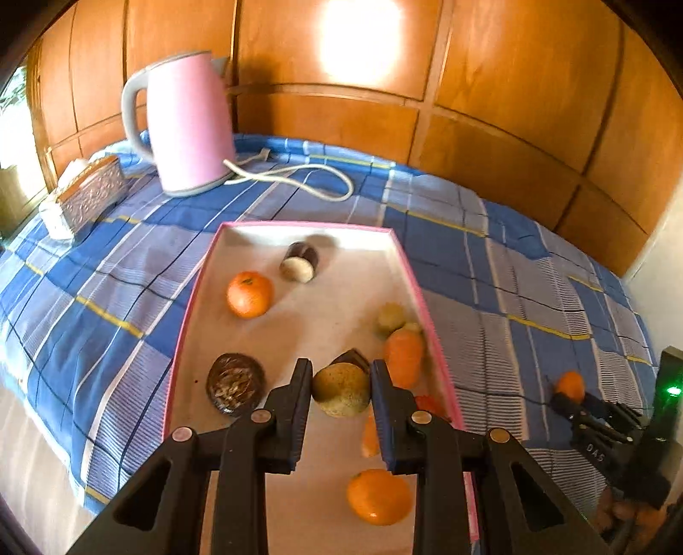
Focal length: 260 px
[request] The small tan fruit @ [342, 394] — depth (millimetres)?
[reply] From the lens, the small tan fruit @ [342, 394] is about 101 millimetres away.
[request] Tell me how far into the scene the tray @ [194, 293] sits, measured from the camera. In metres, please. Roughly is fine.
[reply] The estimated depth of the tray @ [194, 293] from the camera is 0.19 metres.
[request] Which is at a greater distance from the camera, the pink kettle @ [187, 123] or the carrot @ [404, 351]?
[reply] Of the pink kettle @ [187, 123] and the carrot @ [404, 351], the one sitting further away is the pink kettle.
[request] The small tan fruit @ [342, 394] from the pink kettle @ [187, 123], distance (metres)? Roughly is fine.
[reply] The direct distance between the small tan fruit @ [342, 394] and the pink kettle @ [187, 123] works out to 0.41 metres.
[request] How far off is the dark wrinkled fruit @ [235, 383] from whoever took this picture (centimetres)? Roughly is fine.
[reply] The distance from the camera to the dark wrinkled fruit @ [235, 383] is 15 centimetres.
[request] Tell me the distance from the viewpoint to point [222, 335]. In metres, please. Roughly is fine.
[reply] In camera coordinates, point [222, 335] has a depth of 0.20 metres.
